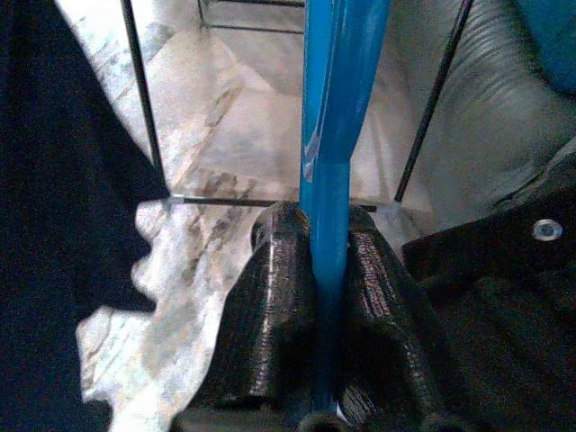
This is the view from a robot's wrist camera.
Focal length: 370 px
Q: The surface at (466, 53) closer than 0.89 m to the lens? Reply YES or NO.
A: YES
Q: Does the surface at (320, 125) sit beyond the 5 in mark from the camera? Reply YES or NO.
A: NO
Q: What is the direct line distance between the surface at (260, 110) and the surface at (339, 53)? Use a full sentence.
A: The vector from the surface at (260, 110) to the surface at (339, 53) has a length of 1005 mm.
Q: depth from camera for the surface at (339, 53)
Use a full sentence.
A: Measured from the camera, the surface at (339, 53) is 56 mm away.
